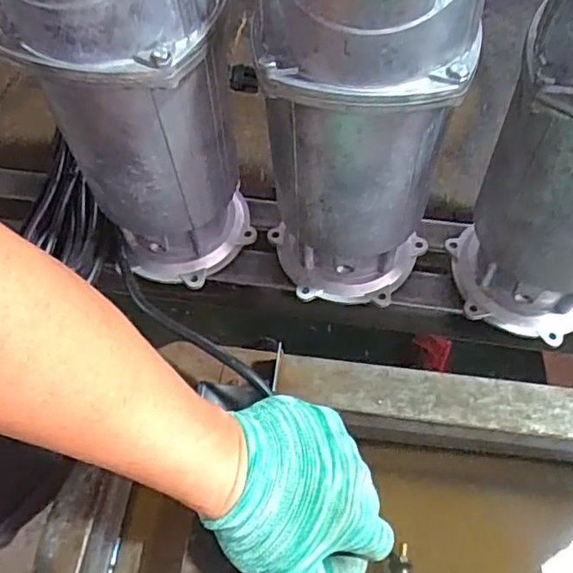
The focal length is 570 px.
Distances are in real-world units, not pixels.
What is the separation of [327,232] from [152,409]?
0.197 m

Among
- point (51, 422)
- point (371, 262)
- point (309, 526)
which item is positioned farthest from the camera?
point (371, 262)

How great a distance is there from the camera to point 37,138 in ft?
2.093

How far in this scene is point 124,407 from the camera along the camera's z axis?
0.891ft

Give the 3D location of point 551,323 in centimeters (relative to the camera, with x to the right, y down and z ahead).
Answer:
(22.0, 3.1, 47.0)

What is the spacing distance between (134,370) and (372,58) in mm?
194

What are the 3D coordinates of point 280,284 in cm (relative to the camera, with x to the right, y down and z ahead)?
(-0.5, -0.3, 51.6)

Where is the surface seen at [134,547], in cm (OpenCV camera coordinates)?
(-14.1, 24.3, 54.9)

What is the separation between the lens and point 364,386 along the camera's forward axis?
18.39 inches

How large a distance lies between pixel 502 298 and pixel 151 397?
312mm

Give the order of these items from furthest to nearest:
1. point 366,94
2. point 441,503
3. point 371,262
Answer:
point 441,503 → point 371,262 → point 366,94

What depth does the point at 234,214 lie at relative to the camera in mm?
529

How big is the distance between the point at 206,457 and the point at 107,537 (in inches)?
7.62

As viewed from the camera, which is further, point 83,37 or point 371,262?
point 371,262

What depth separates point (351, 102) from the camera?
0.991 ft

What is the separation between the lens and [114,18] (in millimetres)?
293

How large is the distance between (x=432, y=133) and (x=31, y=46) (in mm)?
241

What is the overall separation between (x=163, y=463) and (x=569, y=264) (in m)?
0.296

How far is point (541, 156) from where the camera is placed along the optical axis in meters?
0.335

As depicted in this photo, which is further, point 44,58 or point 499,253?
point 499,253

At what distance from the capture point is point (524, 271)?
0.422 m

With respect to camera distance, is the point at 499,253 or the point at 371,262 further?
the point at 371,262

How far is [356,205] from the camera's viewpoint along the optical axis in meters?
0.385
